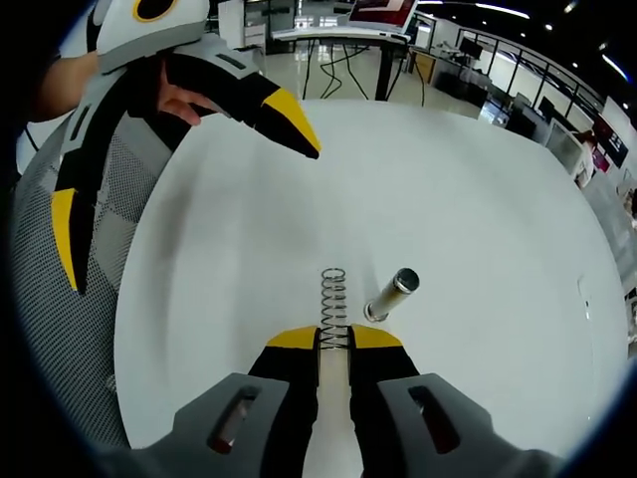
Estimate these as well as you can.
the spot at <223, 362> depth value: 10.5 centimetres
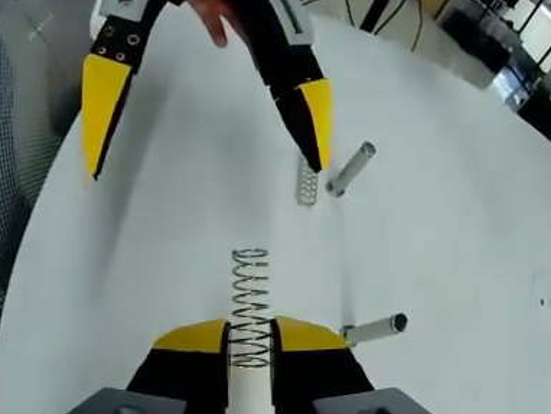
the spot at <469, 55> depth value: 360.9 centimetres
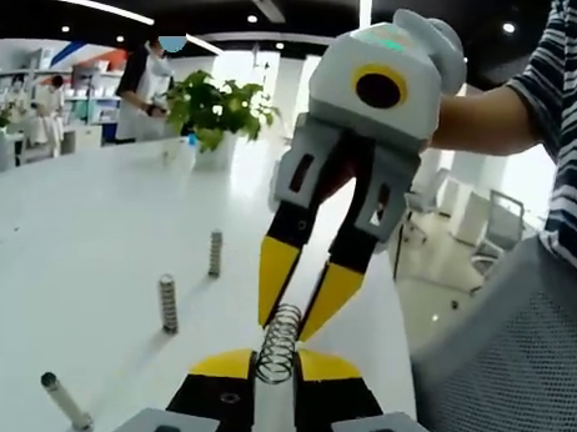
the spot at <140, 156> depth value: 89.5 centimetres
